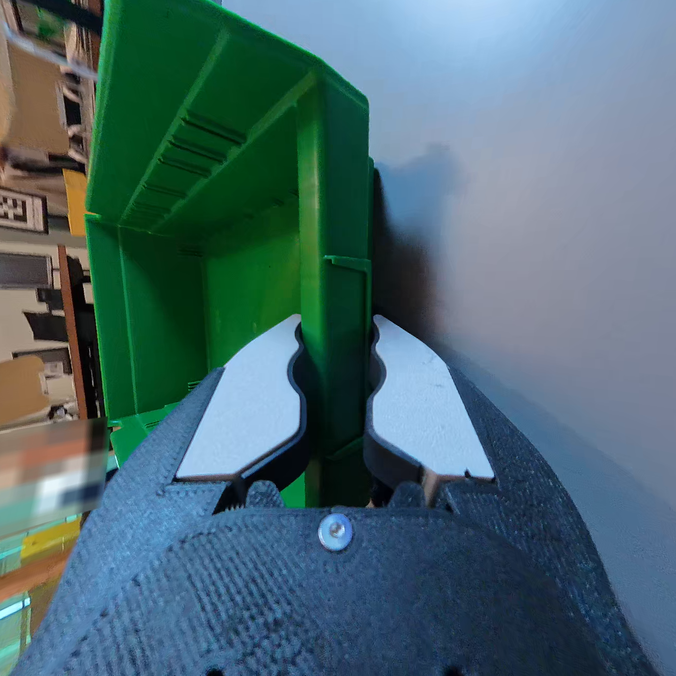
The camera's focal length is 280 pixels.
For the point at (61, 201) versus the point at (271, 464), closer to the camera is the point at (271, 464).
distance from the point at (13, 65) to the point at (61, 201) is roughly 1.112 m
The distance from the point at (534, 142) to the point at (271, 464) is 0.128 m.
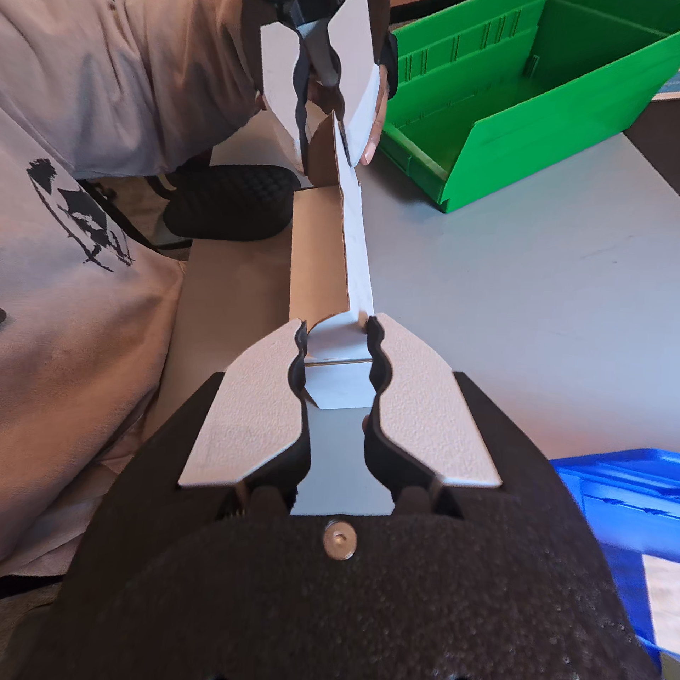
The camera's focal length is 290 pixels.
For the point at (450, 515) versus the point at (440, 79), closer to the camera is the point at (450, 515).
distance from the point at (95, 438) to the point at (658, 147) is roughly 0.658 m
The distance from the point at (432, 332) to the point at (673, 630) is 0.215 m.
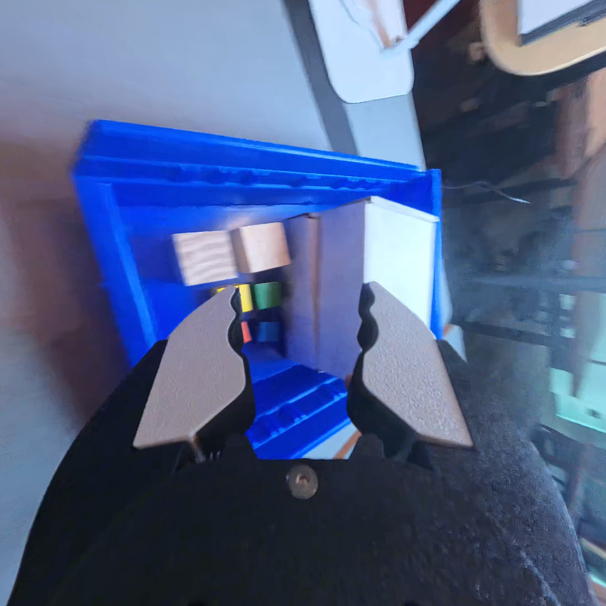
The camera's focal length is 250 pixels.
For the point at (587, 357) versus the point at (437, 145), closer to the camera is the point at (437, 145).
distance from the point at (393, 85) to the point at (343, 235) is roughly 0.298 m
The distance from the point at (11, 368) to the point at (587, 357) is 2.384 m.
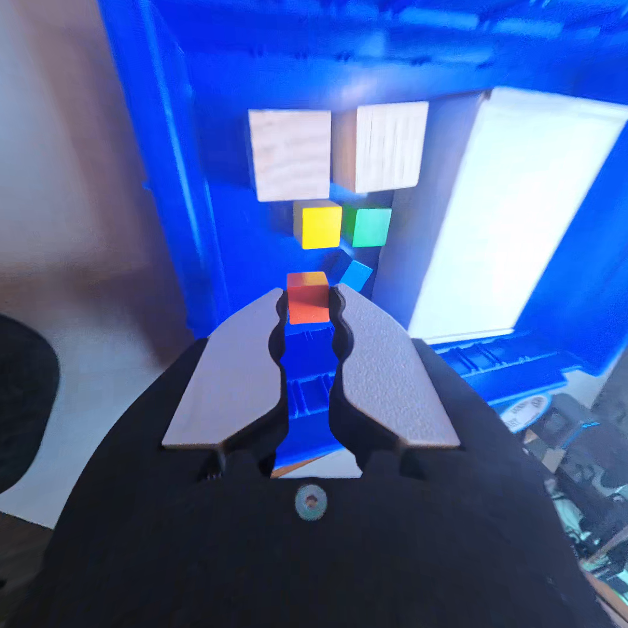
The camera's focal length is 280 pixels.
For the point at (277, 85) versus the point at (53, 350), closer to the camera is the point at (277, 85).
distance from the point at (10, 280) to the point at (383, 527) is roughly 0.232 m
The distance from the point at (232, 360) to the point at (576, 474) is 3.960 m.
